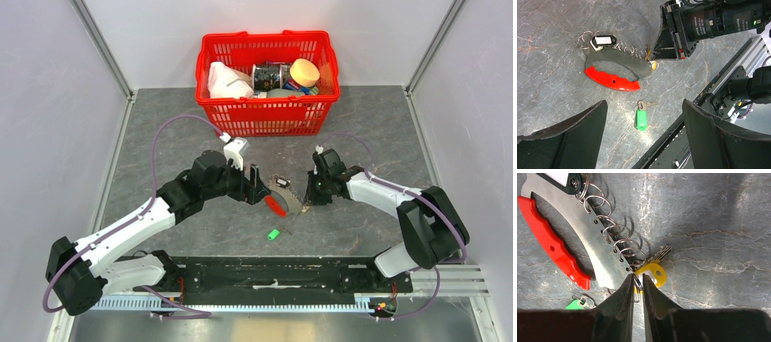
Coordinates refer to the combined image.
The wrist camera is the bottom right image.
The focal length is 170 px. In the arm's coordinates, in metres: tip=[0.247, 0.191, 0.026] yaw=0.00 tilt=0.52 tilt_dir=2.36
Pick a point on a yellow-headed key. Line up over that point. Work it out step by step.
Yellow-headed key: pixel (653, 273)
Spot straight below the gripper: (642, 271)
Offset right in the picture ≈ 0.013 m
Offset up in the picture ≈ 0.008 m
Picture right, in the arm's axes = (cos(yaw), sin(yaw)) = (cos(0.00), sin(0.00)) = (1.000, 0.000)
Picture up, in the arm's axes = (-sin(yaw), cos(yaw)) = (0.000, 1.000)
Move = offset right * picture right + offset up * picture up = 0.013 * (1.000, 0.000) + 0.008 * (0.000, 1.000) = (0.013, 0.008) m
New position = tip + move = (0.247, 0.191) + (0.013, 0.008) = (0.260, 0.199) m
Distance to move = sqrt(0.013^2 + 0.008^2) = 0.015 m
Lined up before moving (within 0.02 m)? 0.015 < 0.02, so yes
